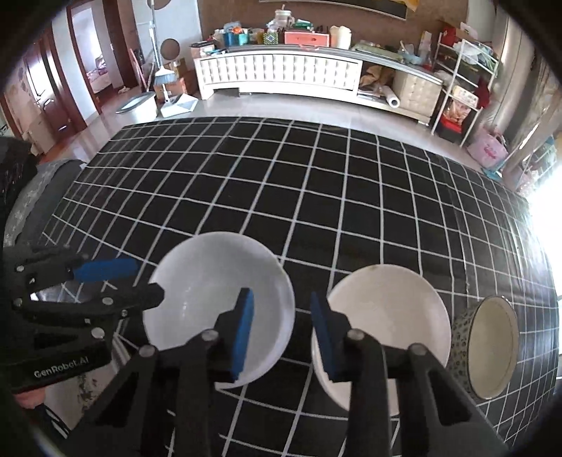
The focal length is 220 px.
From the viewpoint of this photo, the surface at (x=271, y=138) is 31.8 centimetres away.
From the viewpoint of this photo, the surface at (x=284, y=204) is 24.9 centimetres away.
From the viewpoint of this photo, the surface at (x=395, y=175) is 27.7 centimetres away.
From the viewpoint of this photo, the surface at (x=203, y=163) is 29.2 centimetres away.
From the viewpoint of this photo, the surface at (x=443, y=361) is 10.5 centimetres away.
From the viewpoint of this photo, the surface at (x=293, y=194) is 25.6 centimetres away.
